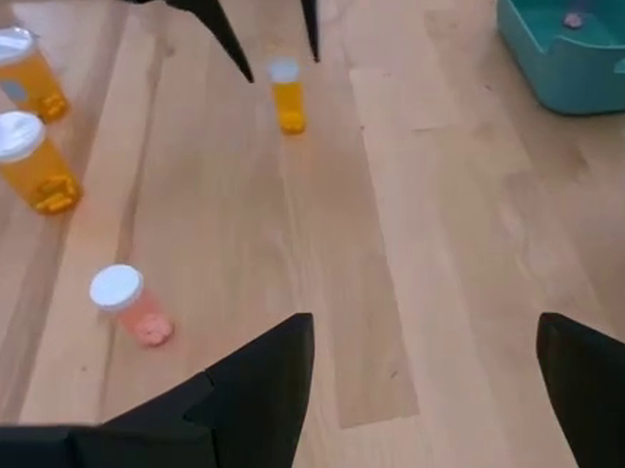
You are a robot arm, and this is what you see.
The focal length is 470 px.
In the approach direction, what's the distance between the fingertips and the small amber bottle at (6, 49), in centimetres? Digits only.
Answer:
30.6
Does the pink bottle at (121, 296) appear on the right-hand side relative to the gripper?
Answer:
Nope.
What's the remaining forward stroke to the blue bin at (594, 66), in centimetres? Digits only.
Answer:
31.2
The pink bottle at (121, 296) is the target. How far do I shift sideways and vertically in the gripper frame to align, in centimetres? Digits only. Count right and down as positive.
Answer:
(-15.1, +5.6)
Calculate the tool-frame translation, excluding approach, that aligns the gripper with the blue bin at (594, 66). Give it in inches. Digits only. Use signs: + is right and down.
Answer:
(+6.4, -2.5)
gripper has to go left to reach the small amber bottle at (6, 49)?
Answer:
Yep.
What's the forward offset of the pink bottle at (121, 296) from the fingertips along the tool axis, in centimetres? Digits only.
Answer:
13.0
